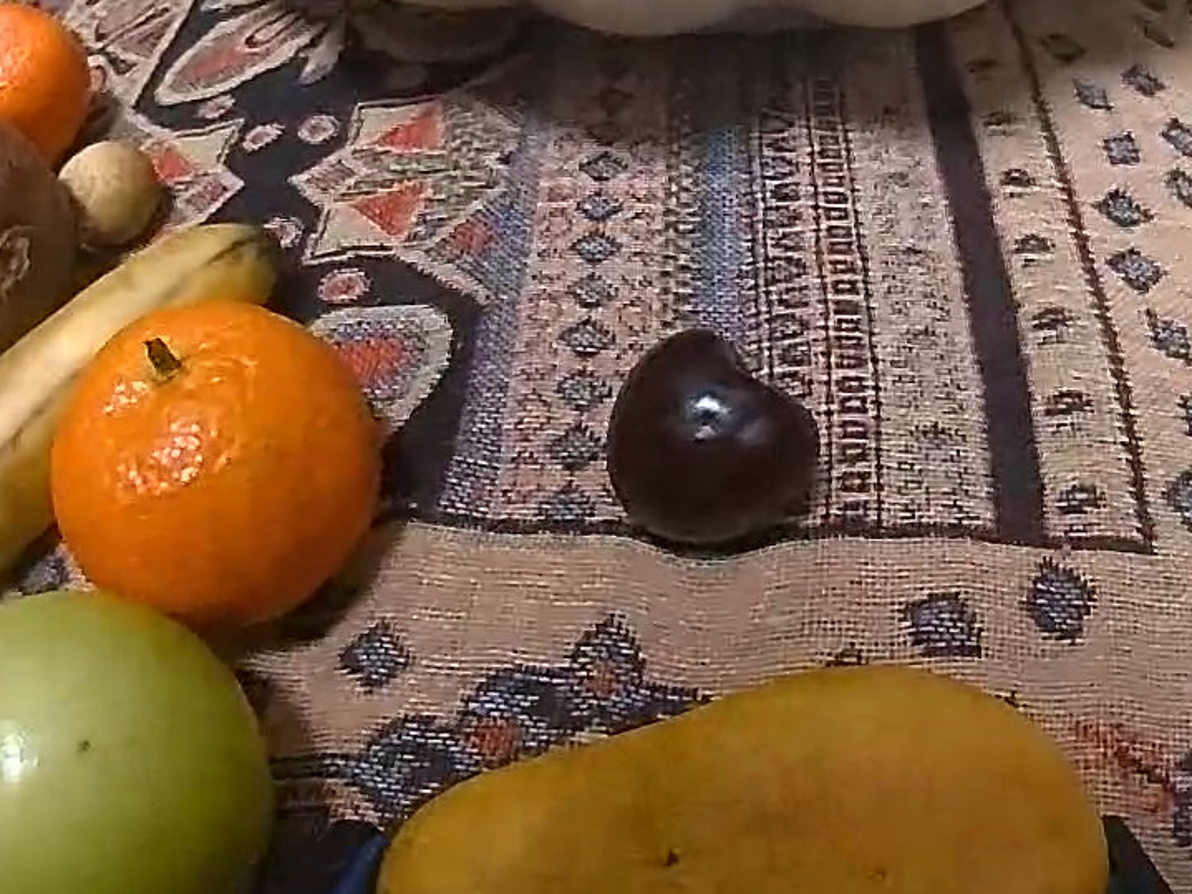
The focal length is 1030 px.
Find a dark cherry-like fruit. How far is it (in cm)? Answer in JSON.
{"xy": [710, 438], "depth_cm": 12.8}
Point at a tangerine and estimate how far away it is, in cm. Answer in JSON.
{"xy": [211, 455], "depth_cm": 11.4}
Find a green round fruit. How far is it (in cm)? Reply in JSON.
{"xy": [83, 780], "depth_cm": 9.0}
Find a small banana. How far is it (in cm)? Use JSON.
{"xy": [43, 423], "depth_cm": 13.2}
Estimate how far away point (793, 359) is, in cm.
15.6
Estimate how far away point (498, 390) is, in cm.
15.5
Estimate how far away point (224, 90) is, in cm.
19.7
